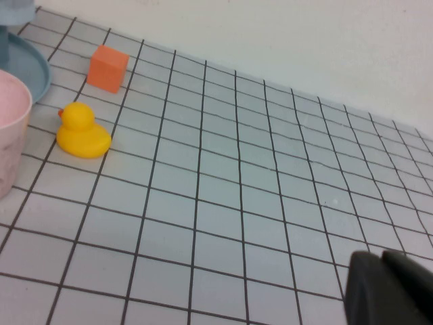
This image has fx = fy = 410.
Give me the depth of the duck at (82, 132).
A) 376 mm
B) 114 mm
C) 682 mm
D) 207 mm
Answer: A
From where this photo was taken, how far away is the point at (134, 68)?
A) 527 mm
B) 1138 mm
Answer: A
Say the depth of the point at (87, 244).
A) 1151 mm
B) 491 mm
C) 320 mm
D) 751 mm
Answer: C
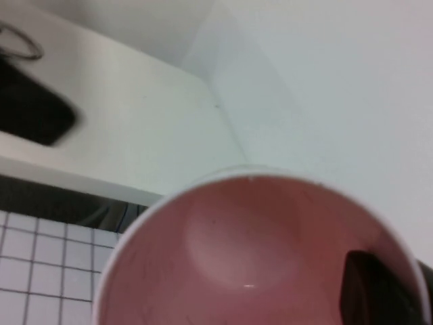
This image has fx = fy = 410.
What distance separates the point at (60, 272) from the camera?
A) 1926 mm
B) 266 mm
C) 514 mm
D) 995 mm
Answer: C
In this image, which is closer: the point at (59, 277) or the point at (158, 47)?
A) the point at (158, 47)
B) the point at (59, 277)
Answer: B
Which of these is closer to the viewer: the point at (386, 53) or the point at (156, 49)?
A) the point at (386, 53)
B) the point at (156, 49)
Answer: A
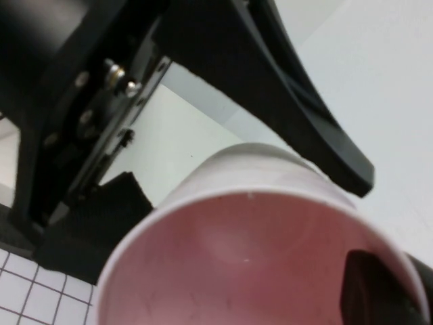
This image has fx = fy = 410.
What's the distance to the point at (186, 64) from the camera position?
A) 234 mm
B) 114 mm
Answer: B
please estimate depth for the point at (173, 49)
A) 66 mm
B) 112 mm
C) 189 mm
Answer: B
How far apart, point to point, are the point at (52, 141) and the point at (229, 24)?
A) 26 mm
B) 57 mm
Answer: B
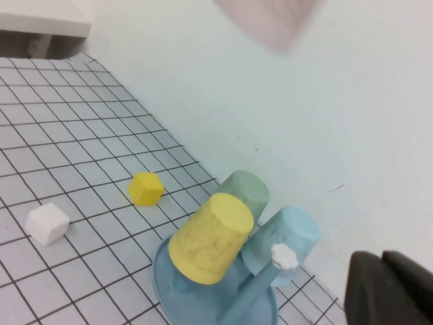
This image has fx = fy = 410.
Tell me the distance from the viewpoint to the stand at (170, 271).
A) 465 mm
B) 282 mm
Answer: A
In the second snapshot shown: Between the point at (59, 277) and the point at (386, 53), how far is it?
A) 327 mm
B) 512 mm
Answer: B
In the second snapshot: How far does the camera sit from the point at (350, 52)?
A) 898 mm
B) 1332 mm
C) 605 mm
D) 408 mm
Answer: C
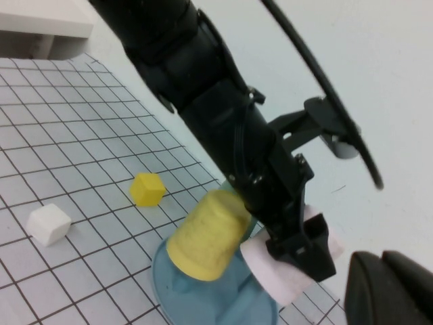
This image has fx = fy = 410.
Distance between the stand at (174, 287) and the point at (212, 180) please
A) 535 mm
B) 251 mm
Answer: B
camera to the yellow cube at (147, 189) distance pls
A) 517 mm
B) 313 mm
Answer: A
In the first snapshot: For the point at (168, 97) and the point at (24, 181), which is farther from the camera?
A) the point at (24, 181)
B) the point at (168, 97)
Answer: B
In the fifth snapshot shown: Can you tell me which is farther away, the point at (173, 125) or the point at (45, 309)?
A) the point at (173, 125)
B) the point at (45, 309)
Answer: A
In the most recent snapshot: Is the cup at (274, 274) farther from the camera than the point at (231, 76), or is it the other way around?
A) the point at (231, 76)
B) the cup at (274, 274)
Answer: B
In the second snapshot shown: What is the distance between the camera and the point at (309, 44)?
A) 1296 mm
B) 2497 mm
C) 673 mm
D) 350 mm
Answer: C
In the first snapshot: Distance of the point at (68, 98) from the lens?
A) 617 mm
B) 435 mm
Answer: B
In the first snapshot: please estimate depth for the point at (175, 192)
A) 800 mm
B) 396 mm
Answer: B
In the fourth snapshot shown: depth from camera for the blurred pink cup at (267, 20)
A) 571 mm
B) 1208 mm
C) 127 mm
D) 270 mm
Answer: A
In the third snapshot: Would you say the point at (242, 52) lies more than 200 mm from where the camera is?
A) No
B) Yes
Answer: A
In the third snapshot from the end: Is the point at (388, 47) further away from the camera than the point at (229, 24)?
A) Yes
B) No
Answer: A
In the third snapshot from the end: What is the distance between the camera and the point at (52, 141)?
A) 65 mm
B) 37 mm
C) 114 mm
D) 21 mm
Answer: C
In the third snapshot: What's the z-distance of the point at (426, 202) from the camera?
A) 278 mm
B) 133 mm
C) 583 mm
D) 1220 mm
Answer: C
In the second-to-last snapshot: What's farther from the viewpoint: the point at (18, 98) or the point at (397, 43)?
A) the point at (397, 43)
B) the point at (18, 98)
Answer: B
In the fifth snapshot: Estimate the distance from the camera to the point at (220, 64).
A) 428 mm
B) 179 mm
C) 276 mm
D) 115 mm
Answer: C
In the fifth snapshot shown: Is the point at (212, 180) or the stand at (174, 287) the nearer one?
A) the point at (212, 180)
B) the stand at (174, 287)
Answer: B
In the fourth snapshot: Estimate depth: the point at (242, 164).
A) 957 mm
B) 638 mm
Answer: B
